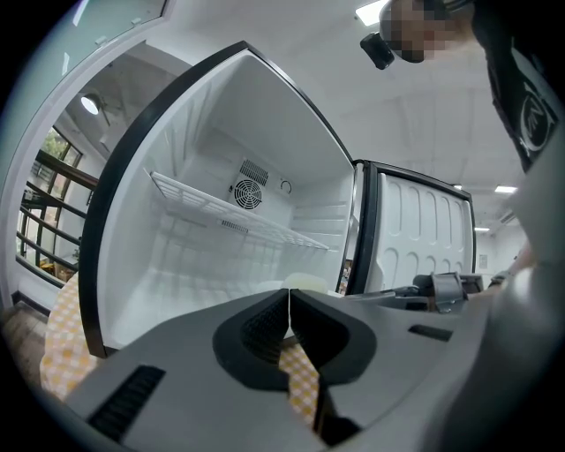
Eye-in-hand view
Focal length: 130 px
Compute the depth of the spot at pixel column 214, row 223 in camera coordinates. 30.2 centimetres.
Compute the depth of the spot at pixel column 282, row 277 in camera coordinates. 39.7 centimetres.
Compute the depth of the spot at pixel column 270, row 251 in camera coordinates. 41.6 centimetres.
Compute the depth of the spot at pixel column 233, row 192 in camera coordinates. 32.8 centimetres.
Compute the depth of the spot at pixel column 244, row 138 in camera coordinates. 31.4 centimetres.
